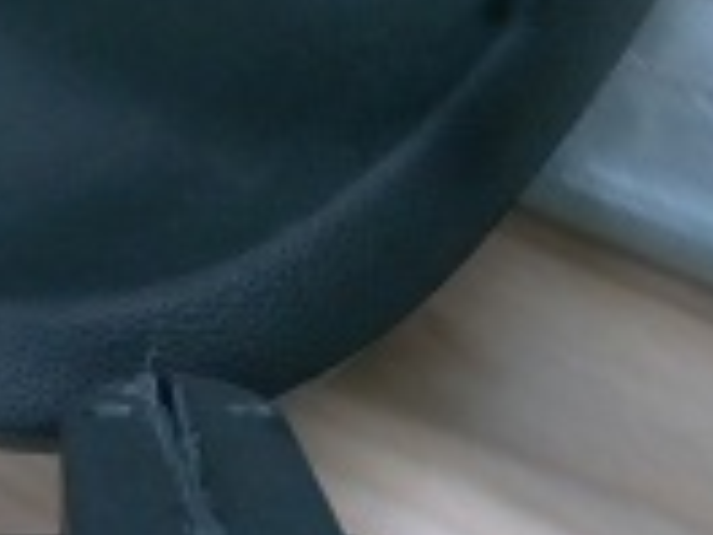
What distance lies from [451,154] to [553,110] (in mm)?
14

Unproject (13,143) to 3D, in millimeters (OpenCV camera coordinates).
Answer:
(-31, -12, 107)

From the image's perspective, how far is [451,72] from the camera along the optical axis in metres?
0.113

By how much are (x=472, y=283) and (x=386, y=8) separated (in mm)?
49

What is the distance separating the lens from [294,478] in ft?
0.276

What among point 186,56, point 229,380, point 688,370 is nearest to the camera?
point 229,380

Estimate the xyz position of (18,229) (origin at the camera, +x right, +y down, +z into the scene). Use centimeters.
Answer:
(-2.8, -0.3, 9.7)

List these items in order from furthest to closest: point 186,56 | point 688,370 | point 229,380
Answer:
point 688,370 > point 186,56 > point 229,380

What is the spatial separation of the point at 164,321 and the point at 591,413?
74 millimetres

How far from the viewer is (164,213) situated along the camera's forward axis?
10.0 cm

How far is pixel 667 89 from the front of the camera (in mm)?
179

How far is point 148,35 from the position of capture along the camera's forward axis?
0.403 ft

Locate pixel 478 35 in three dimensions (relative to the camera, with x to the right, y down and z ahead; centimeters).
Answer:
(1.0, -2.1, 11.7)

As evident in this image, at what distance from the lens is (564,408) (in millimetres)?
153

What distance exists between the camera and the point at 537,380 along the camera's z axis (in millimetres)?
155

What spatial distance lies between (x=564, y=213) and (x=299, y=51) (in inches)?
2.34

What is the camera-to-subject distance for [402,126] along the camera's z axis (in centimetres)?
10.7

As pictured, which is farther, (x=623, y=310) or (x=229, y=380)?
(x=623, y=310)

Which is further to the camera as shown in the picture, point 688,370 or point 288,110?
point 688,370

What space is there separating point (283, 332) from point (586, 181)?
0.078 m

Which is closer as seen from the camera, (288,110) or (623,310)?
(288,110)

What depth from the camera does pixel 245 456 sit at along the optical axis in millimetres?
86
